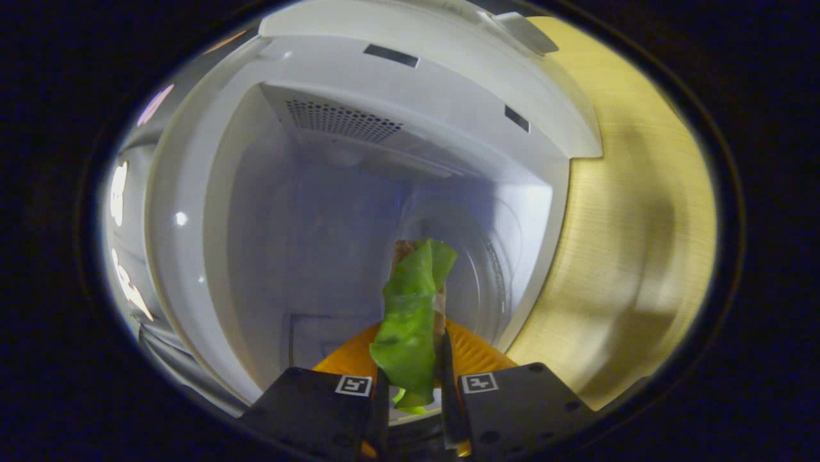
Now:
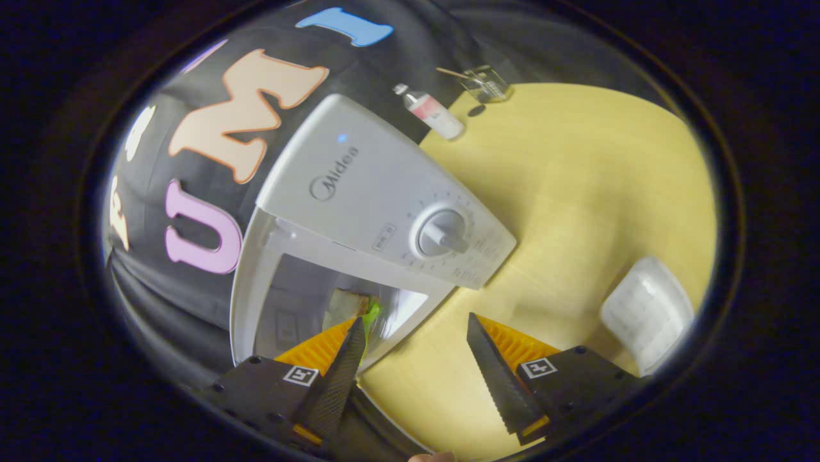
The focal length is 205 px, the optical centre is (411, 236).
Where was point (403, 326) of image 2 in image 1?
[535, 274]
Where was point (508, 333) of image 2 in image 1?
moved
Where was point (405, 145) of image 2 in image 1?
moved
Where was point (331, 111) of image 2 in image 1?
moved
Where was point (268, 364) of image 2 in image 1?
on the gripper
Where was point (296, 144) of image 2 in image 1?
moved
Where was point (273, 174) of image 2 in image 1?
moved
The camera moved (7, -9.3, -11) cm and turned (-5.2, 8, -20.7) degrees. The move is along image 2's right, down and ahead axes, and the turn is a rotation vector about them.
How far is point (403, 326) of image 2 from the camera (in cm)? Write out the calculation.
In image 1: (535, 274)
Lens distortion: too large to triangulate
Depth ≈ 25.8 cm
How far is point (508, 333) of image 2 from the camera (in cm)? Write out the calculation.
In image 1: it moved, so can't triangulate
Depth ≈ 10.4 cm
